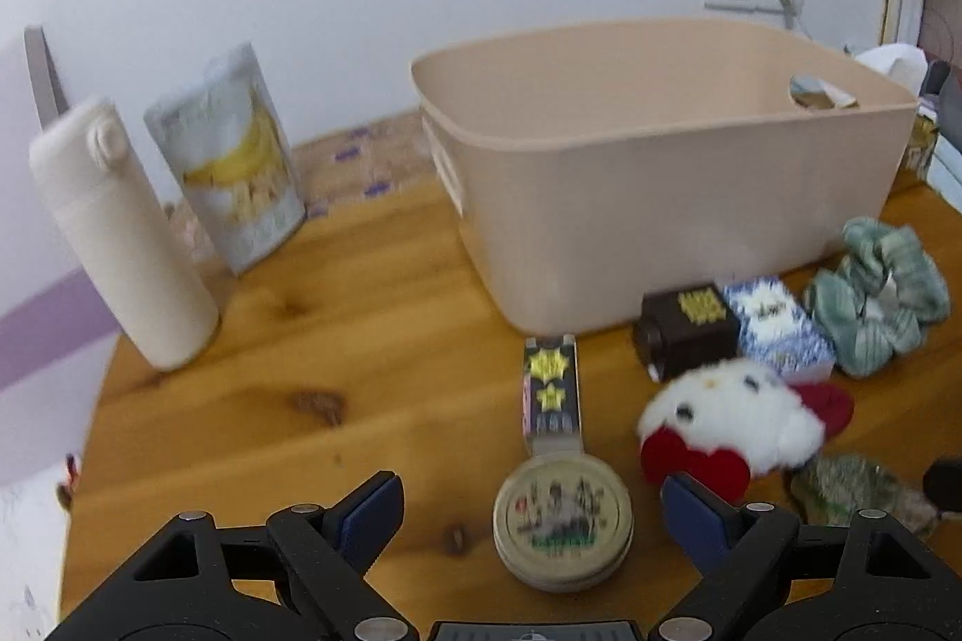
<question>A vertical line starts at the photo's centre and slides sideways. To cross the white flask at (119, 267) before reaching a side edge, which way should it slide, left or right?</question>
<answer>Left.</answer>
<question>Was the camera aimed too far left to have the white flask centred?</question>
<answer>No.</answer>
